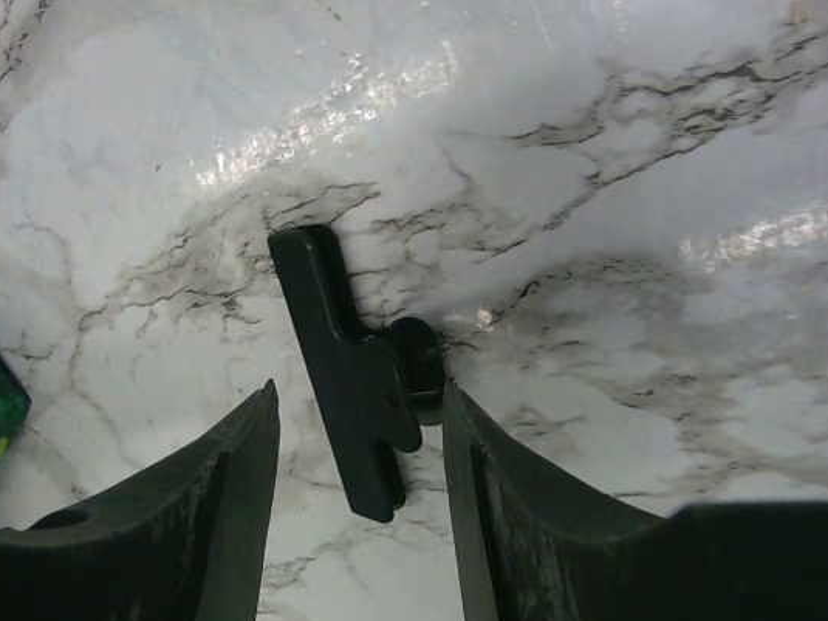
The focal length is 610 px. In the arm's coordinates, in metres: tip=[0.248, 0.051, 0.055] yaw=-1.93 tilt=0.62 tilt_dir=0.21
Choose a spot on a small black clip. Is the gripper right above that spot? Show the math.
Small black clip: pixel (378, 381)
Where the gripper would land: (392, 366)
Error right in the picture ≈ -0.005 m
Error up in the picture ≈ -0.006 m
Picture right, in the arm's axes = (cos(yaw), sin(yaw)) = (cos(-1.93), sin(-1.93)) = (-0.352, -0.936)
Picture up, in the arm's axes = (-sin(yaw), cos(yaw)) = (0.936, -0.352)
Move = error right * picture right + error up * picture up = -0.005 * (-0.352, -0.936) + (-0.006) * (0.936, -0.352) = (-0.004, 0.007) m
Goal = tip + move = (0.248, 0.051) + (-0.004, 0.007) = (0.244, 0.058) m
Length of the move = sqrt((-0.004)^2 + 0.007^2) = 0.008 m
Lined up (within 0.02 m)? 0.008 < 0.02, so yes
